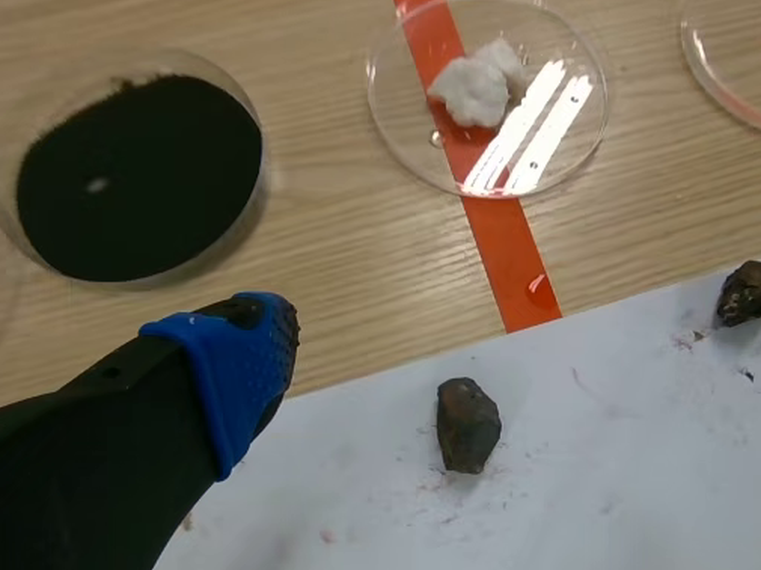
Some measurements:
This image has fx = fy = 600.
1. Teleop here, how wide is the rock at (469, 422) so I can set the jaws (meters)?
0.019 meters
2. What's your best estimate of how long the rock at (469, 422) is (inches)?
1.1 inches
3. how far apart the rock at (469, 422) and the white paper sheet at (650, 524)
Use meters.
0.069 meters
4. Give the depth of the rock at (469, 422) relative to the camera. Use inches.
6.7 inches
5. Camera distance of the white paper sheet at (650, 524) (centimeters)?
18.7 centimeters
